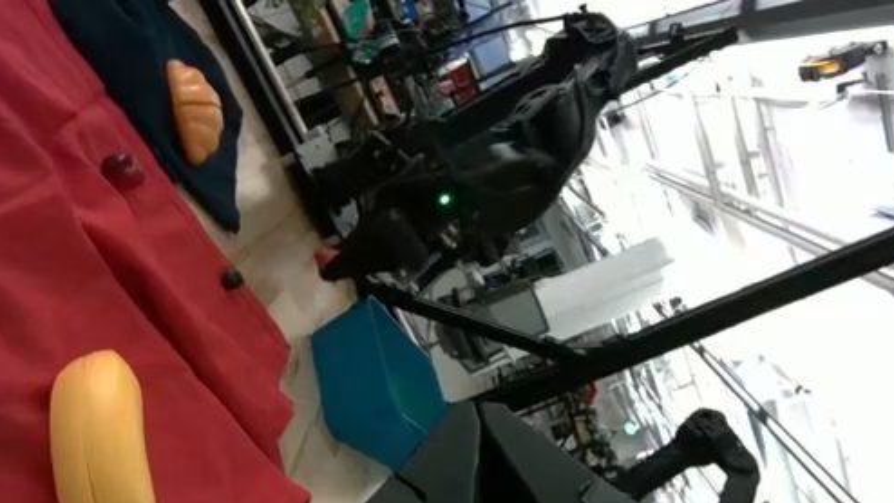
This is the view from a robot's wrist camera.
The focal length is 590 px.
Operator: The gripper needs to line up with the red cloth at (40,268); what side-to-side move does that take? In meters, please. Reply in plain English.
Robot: For the fingers to line up with the red cloth at (40,268), the hand should shift 0.187 meters left.
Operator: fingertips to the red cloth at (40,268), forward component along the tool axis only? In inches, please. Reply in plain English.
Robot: Looking down the gripper's axis, the fingertips are behind the red cloth at (40,268) by 6.2 inches.
